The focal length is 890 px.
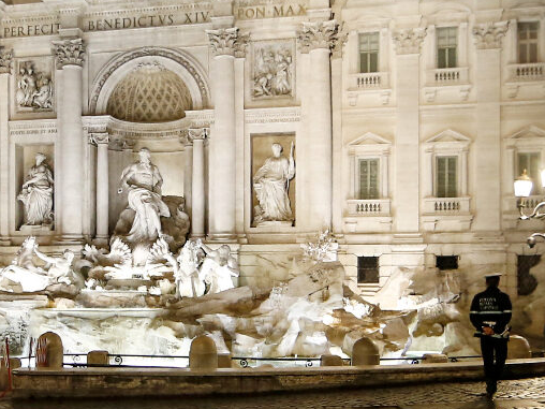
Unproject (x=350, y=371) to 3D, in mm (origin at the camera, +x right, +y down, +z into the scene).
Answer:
(1194, 2635, 14600)

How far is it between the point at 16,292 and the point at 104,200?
611cm

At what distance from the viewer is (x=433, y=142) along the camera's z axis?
31437mm

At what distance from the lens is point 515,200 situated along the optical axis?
103ft

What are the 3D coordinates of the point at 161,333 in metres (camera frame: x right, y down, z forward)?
(-3.00, 3.47, 24.08)

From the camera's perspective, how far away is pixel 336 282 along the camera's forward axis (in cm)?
2646

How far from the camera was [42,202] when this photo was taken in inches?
1252

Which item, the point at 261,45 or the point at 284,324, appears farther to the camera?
the point at 261,45

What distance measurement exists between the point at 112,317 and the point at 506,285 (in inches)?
527

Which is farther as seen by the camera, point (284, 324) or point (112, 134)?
point (112, 134)

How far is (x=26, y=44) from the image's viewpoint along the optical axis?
32.0m

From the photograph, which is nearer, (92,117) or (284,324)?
(284,324)

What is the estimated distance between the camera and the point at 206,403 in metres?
13.5

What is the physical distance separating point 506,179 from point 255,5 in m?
10.2

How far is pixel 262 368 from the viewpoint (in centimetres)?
1495

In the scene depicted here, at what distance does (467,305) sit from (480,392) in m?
16.3

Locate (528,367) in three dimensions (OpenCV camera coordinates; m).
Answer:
(4.03, 2.59, 15.19)

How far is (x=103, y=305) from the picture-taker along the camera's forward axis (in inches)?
1014

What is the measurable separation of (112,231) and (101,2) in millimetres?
8250

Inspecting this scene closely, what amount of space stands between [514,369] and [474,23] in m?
18.4

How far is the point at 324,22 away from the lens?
30159 millimetres
